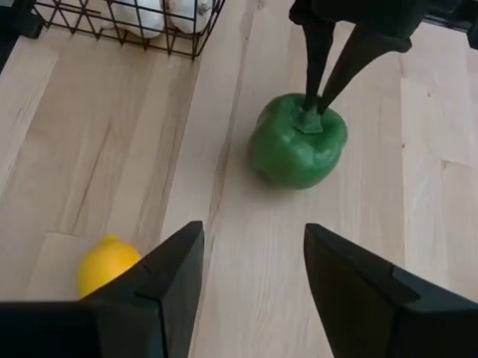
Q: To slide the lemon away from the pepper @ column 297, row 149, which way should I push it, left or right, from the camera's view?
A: Left
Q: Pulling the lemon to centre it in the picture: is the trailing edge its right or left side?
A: Left
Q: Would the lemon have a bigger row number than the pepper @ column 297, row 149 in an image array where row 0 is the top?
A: Yes
